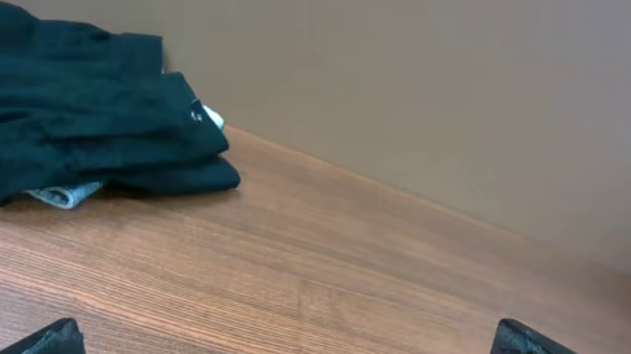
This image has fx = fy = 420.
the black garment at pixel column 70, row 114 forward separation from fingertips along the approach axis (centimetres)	25.5
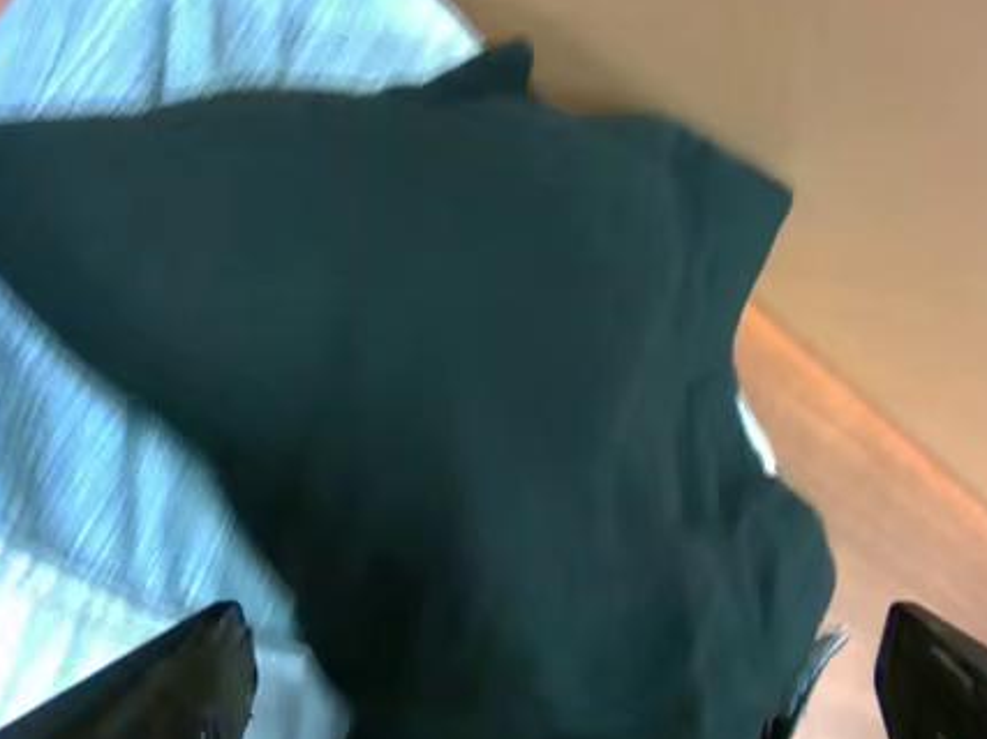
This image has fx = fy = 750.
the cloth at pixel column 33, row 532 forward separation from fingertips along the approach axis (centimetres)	8.0
